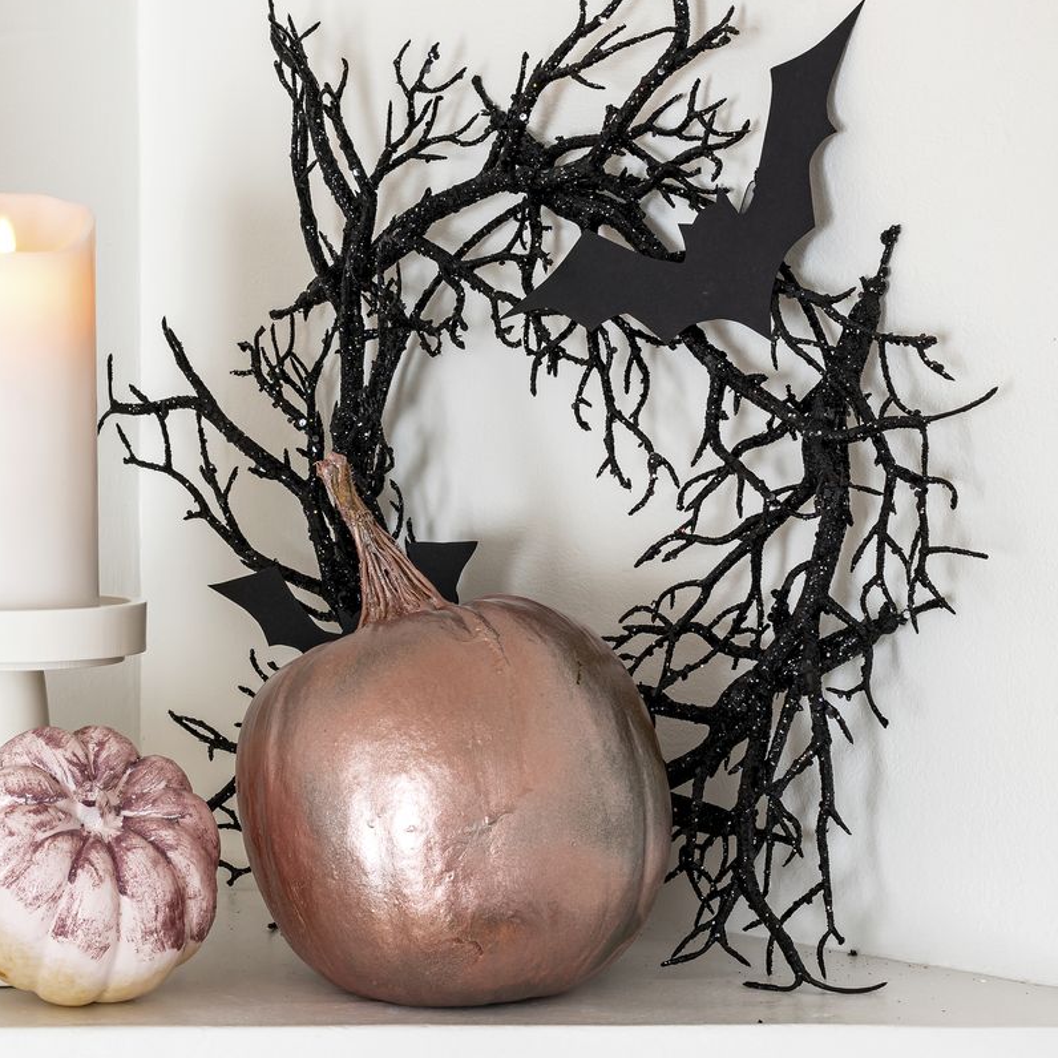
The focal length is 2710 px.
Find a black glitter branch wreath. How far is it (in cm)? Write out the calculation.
Pixel: (734, 504)
Opposite edges: (274, 11), (835, 937)
Size in pixels = √((835 - 274)² + (937 - 11)²) = 1083 px
Real size ≈ 46.4 cm
Depth = focal length · real size / size in pixels = 2710 · 46.4 / 1083 = 116.1 cm
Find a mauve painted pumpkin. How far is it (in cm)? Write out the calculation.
Pixel: (451, 795)
Opposite edges: (323, 463), (558, 989)
Size in pixels = √((558 - 323)² + (989 - 463)²) = 576 px
Real size ≈ 21.8 cm
Depth = focal length · real size / size in pixels = 2710 · 21.8 / 576 = 102.6 cm
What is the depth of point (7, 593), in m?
1.100
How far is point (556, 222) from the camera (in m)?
1.214
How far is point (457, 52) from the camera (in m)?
1.256
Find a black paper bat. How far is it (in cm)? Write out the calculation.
Pixel: (717, 230)
Opposite edges: (584, 324), (859, 12)
Size in pixels = √((859 - 584)² + (324 - 12)²) = 416 px
Real size ≈ 17.1 cm
Depth = focal length · real size / size in pixels = 2710 · 17.1 / 416 = 111.4 cm
